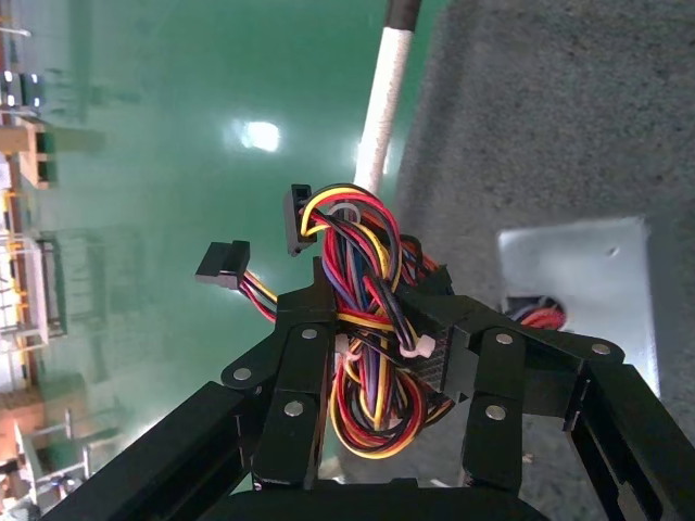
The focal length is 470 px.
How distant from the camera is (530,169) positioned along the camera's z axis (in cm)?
45.2

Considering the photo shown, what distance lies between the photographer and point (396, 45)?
0.451m

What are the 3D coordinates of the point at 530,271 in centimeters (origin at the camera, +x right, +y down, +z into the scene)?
(17.2, 1.1, 46.3)

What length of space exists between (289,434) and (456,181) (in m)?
0.448

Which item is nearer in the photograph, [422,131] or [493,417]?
[493,417]

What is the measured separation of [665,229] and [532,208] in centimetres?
10.4

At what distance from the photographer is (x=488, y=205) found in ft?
1.592

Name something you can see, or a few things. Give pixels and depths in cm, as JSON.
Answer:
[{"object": "case", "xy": [577, 287], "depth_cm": 43.4}]

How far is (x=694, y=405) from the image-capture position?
384mm

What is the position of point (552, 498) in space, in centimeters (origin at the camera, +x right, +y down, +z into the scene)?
(19.8, 23.3, 47.3)

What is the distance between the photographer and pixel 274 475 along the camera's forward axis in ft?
0.270

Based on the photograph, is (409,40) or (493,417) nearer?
(493,417)

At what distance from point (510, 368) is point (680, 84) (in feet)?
1.188

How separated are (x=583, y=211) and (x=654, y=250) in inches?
2.39

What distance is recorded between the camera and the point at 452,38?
1.604ft

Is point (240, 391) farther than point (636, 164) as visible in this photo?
No

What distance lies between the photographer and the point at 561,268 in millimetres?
443

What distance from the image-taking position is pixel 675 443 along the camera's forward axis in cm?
9.4
